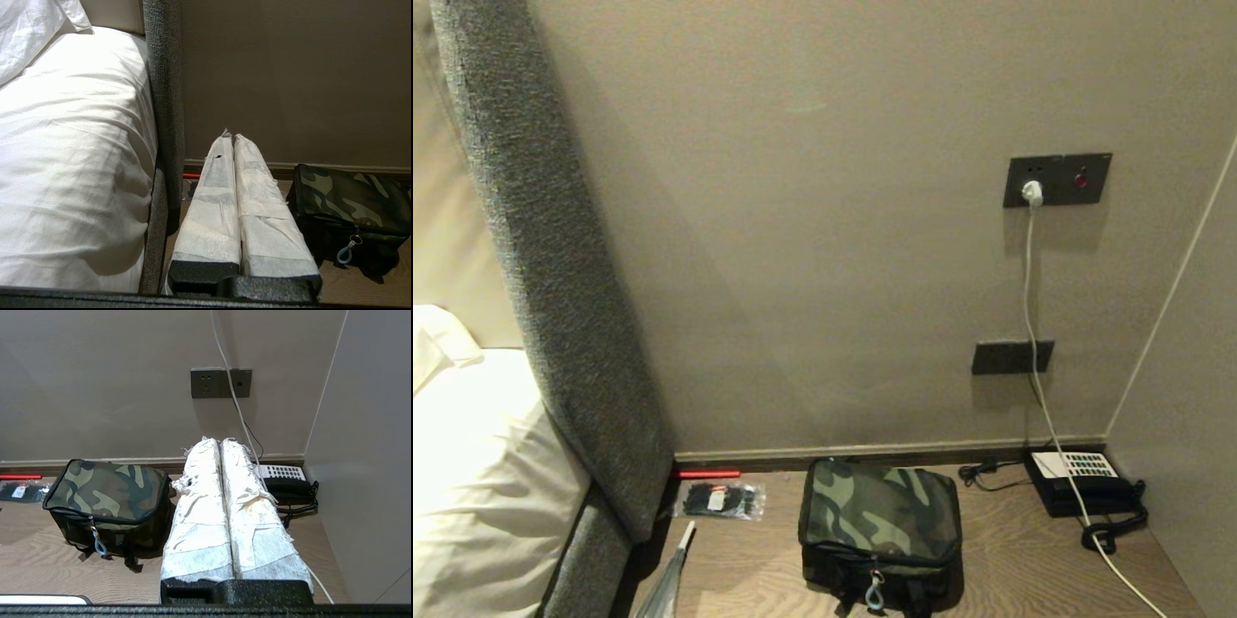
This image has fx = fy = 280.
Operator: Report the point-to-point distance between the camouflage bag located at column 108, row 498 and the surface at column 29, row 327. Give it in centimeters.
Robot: 48.7 centimetres
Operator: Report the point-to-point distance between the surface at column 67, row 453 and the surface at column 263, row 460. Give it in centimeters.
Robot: 72.2 centimetres
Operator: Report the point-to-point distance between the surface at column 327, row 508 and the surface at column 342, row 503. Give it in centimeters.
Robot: 9.4 centimetres
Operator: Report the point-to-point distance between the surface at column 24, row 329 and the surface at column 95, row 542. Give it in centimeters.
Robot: 60.5 centimetres
